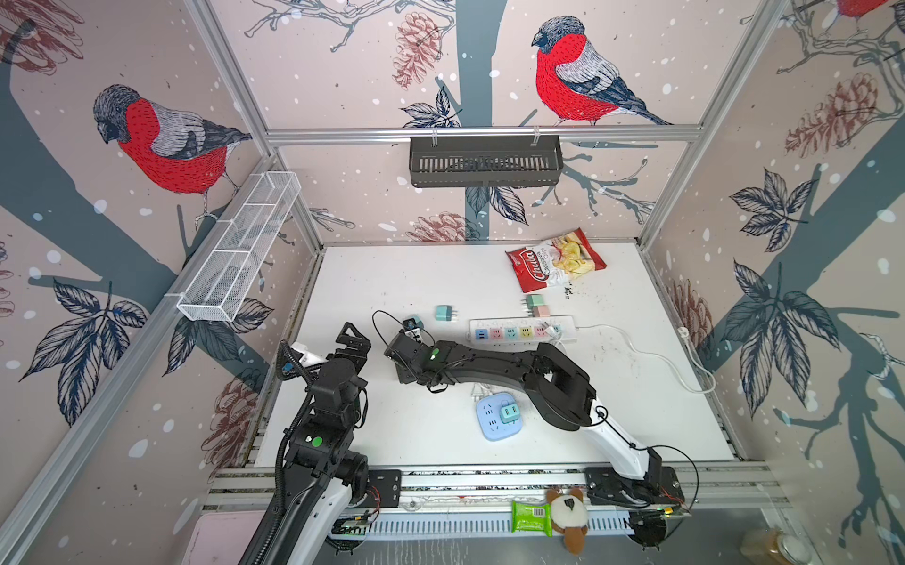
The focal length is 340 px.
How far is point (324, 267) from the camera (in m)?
1.18
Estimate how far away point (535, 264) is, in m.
1.13
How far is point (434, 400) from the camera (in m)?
0.87
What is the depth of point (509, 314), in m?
1.03
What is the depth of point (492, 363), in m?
0.60
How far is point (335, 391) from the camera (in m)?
0.54
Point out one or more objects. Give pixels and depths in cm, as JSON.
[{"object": "red cassava chips bag", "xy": [551, 262], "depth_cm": 111.5}, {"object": "green usb charger", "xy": [532, 300], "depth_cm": 104.7}]
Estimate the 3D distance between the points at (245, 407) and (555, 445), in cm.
78.7
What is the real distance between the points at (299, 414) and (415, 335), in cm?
31.7
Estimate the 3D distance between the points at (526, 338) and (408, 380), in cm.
34.4
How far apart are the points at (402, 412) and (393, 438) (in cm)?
6.5
